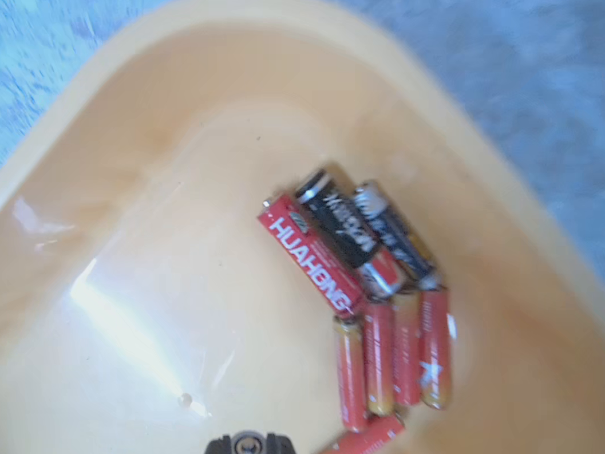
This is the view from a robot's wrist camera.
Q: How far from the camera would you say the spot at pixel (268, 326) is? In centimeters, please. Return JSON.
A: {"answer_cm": 15.6}
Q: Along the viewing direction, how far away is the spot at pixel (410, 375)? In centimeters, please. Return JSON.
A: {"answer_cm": 15.3}
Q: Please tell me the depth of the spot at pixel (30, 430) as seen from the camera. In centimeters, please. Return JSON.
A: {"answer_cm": 15.5}
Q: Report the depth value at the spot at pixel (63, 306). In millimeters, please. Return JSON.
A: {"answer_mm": 147}
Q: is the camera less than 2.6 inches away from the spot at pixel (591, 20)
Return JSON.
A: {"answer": false}
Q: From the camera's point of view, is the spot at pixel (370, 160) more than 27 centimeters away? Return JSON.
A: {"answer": false}
